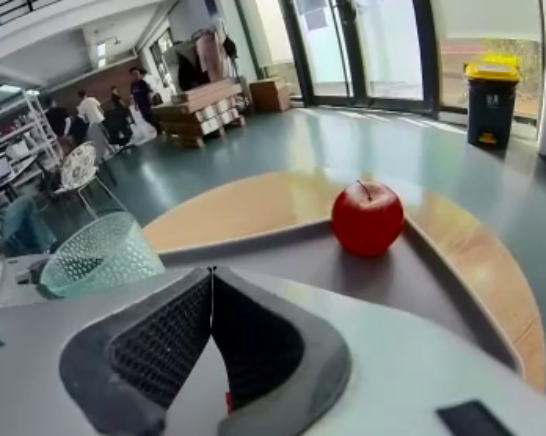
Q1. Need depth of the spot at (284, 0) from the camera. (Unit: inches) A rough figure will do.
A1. 83in

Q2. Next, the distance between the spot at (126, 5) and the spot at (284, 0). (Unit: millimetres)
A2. 2570mm

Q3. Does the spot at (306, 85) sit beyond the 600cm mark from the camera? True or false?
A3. false

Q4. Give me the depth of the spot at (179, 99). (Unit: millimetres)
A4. 2587mm

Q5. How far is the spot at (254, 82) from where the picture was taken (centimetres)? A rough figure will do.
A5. 300cm

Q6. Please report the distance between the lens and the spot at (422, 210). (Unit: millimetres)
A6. 329mm

